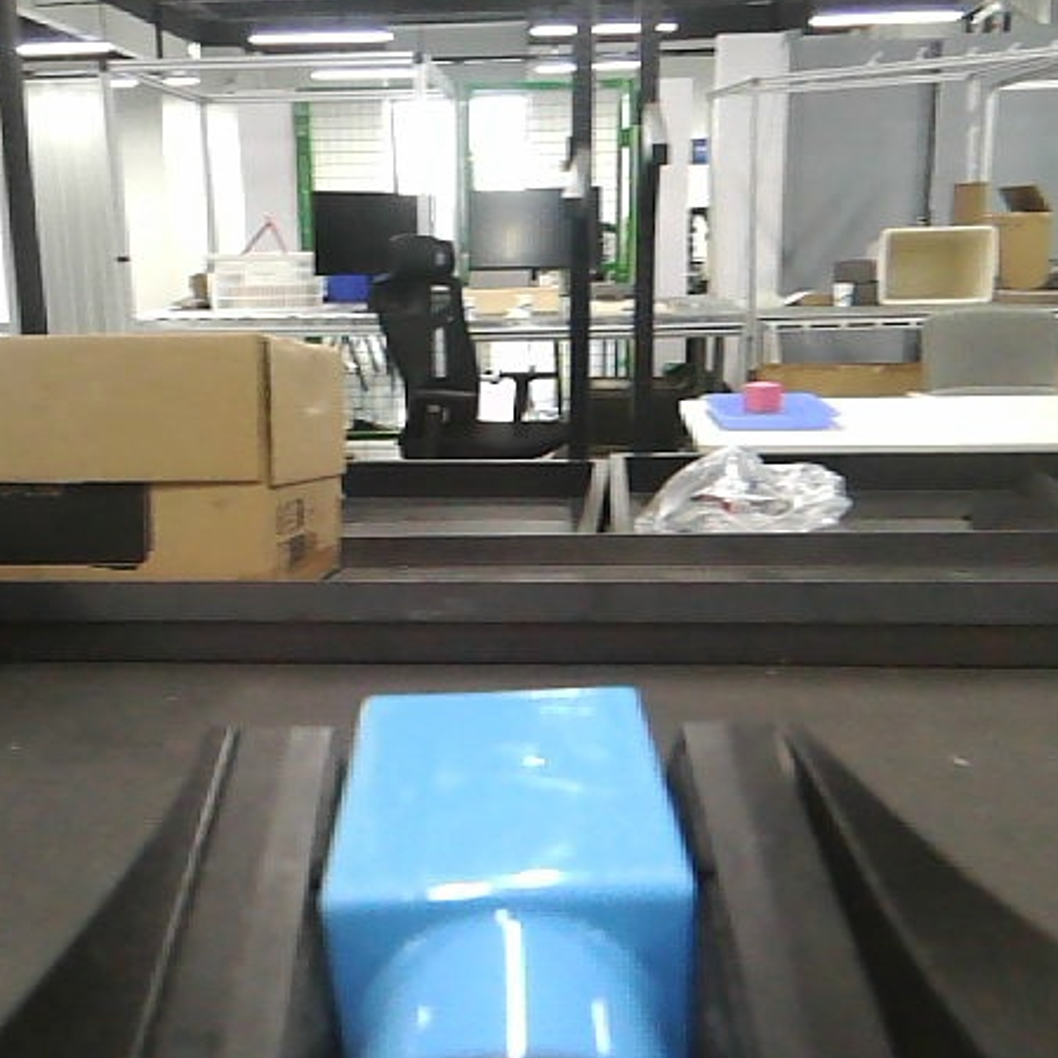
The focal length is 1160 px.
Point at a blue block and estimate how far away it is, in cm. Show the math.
Location: (510, 896)
Edge pixels: (323, 893), (693, 893)
Span in the image = 693 - 323 = 370 px
Real span ≈ 2.7 cm
Distance from the camera = focal length × real span / span in the image = 1160 × 2.7 / 370 = 8.5 cm
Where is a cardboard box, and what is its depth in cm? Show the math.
Location: (128, 455)
Edge pixels: (54, 338), (54, 578)
Span in the image = 578 - 338 = 240 px
Real span ≈ 21.1 cm
Distance from the camera = focal length × real span / span in the image = 1160 × 21.1 / 240 = 102.0 cm
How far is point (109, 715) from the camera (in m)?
0.925
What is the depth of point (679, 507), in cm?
163.7
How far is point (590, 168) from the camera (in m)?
1.725
